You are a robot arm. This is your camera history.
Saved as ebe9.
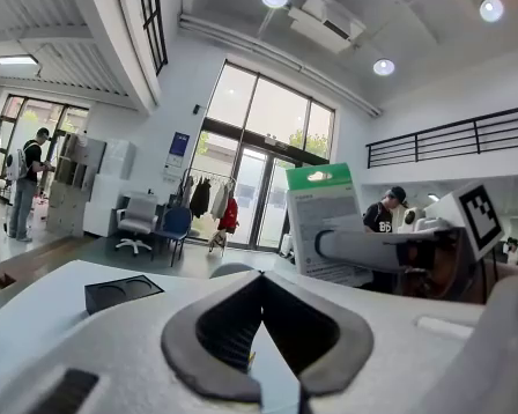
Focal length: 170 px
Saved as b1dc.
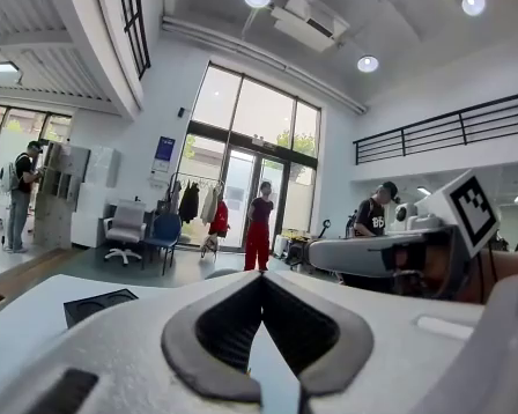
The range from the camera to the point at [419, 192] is 4.13 metres.
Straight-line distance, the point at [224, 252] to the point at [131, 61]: 3.92 metres.
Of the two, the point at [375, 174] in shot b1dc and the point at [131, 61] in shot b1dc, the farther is the point at [375, 174] in shot b1dc.
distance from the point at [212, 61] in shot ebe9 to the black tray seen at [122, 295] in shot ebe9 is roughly 4.66 metres
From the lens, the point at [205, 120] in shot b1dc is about 3.53 metres away.
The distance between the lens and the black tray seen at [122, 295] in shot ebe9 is 0.39 metres.
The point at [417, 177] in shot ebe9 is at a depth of 3.32 metres.
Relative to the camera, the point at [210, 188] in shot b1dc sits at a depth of 3.20 metres.
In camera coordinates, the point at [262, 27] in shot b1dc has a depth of 3.09 metres.
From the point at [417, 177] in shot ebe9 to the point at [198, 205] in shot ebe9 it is 5.04 metres.
